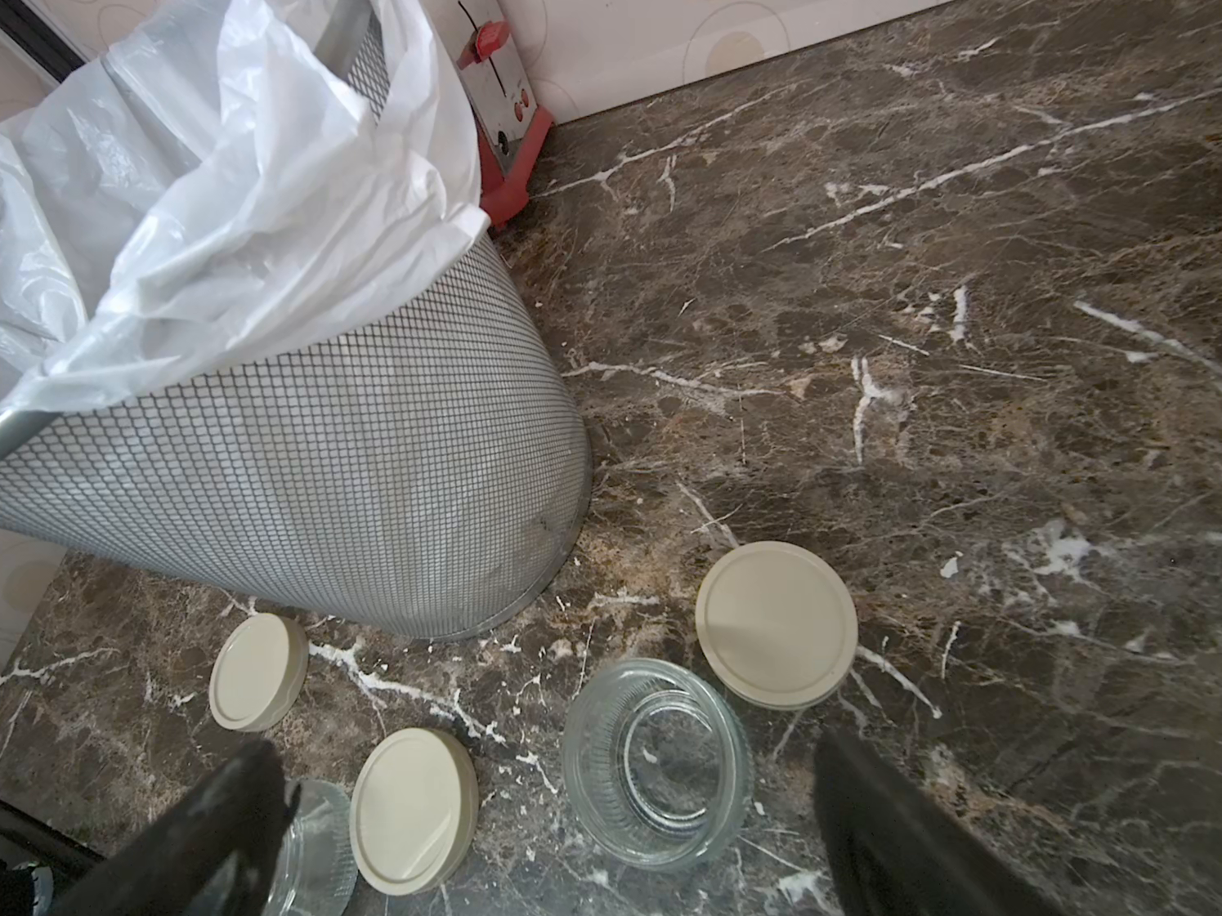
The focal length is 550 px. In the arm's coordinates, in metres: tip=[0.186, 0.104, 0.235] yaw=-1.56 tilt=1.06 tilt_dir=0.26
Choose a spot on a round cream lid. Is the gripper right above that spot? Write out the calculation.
Round cream lid: at (772, 610)
Going straight down, the gripper lands at: (719, 792)
Error right in the picture: about 0.032 m
Error up in the picture: about 0.079 m
Picture right, in the arm's axes = (cos(yaw), sin(yaw)) = (cos(-1.56), sin(-1.56)) = (0.011, -1.000)
Picture up, in the arm's axes = (-sin(yaw), cos(yaw)) = (1.000, 0.011)
Move = error right * picture right + error up * picture up = 0.032 * (0.011, -1.000) + 0.079 * (1.000, 0.011) = (0.079, -0.031) m
Goal = tip + move = (0.186, 0.104) + (0.079, -0.031) = (0.265, 0.073) m
Length of the move = sqrt(0.079^2 + (-0.031)^2) = 0.085 m
Lined up (within 0.02 m)? 0.085 >= 0.02, so no
